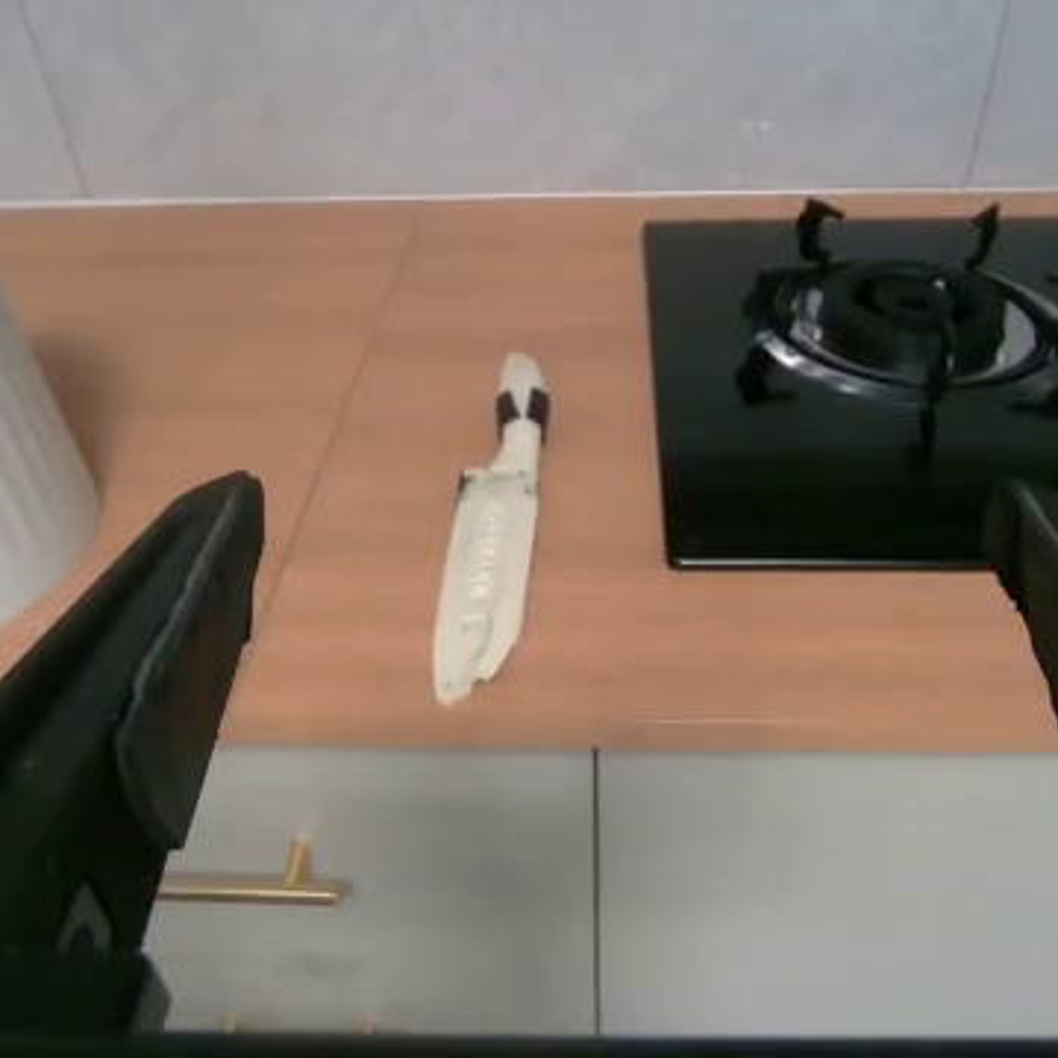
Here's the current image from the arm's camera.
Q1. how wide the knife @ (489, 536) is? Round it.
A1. Something like 0.04 m.

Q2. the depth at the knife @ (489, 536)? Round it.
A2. Maybe 0.49 m.

